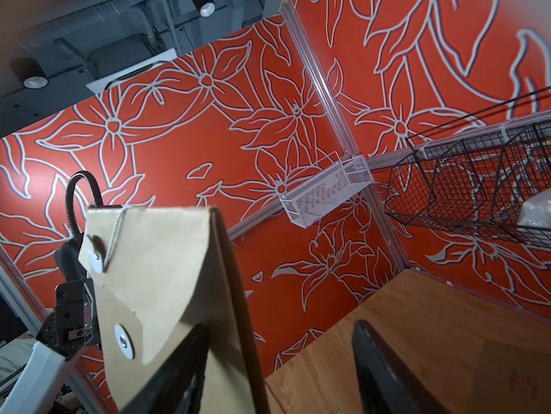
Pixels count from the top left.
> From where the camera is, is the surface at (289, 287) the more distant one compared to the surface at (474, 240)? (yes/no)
yes
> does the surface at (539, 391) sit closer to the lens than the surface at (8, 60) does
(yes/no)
yes
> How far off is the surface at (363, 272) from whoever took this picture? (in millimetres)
approx. 852mm
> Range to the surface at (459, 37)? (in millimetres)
approx. 378mm
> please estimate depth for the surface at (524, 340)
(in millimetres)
approx. 454mm
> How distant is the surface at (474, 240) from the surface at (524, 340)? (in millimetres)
approx. 201mm
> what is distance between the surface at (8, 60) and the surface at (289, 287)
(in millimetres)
approx. 2511mm
